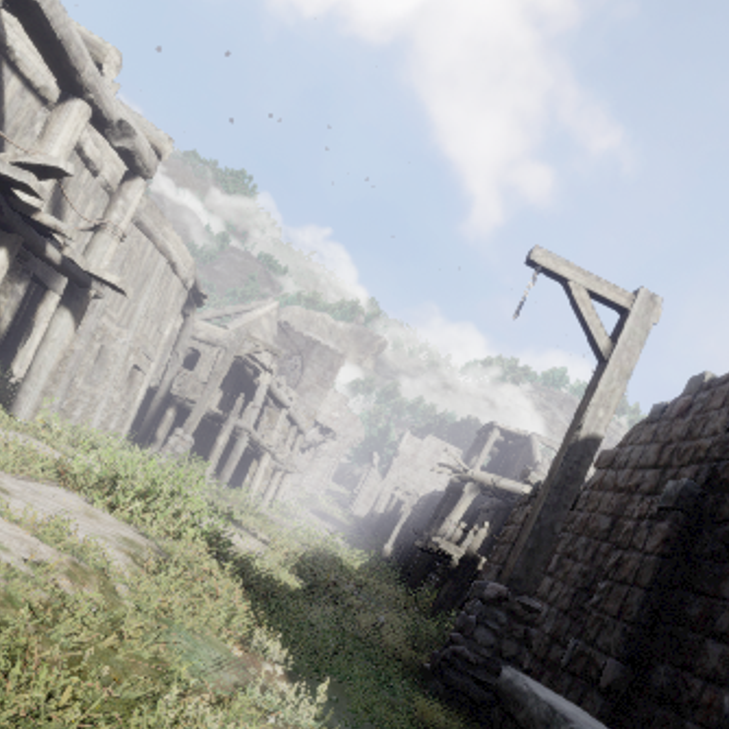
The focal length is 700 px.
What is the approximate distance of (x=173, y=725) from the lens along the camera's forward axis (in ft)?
9.73

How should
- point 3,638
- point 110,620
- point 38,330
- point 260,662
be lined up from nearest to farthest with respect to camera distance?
point 3,638
point 110,620
point 260,662
point 38,330

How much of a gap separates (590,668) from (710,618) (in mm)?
1861

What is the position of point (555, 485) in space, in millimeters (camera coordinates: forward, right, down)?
(7329, 1952, 1269)

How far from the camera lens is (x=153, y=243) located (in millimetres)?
17914

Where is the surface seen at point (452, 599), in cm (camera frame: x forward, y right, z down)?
(1607, 198, 543)

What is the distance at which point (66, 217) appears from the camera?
1372 cm

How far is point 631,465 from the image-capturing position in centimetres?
1126

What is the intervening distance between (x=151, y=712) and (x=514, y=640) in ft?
16.2

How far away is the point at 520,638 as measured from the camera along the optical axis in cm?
688

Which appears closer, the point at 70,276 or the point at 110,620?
the point at 110,620

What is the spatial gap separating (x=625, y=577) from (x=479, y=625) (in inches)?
122

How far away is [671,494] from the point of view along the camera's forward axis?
28.9 ft

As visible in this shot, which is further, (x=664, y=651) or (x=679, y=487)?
(x=679, y=487)

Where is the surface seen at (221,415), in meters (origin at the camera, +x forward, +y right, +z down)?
(25.57, -5.37, 1.94)

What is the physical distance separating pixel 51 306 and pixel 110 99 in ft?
19.9

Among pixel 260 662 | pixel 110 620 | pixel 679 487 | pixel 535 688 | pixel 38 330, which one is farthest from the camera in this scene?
pixel 38 330

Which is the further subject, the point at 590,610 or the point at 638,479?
the point at 638,479

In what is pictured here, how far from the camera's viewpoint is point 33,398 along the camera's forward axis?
10.5 m

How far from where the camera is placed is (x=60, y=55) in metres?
8.46

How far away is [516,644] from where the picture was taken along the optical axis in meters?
6.85

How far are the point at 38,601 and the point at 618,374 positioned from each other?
6.28m

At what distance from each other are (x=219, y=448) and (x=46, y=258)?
50.0 feet
